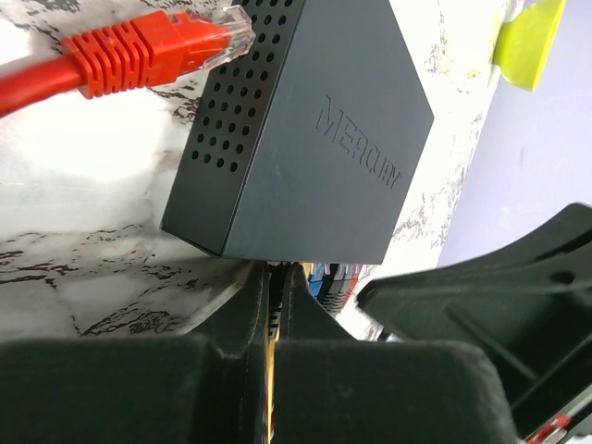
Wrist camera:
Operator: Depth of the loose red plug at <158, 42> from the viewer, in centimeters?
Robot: Approx. 7.4 cm.
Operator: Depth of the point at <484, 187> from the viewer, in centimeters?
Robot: Approx. 64.9 cm.
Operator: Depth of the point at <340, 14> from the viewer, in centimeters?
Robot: Approx. 10.5 cm.
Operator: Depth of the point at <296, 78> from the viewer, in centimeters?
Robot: Approx. 9.7 cm.
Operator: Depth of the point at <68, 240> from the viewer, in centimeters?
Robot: Approx. 8.5 cm.
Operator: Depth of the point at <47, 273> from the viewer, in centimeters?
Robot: Approx. 8.3 cm.
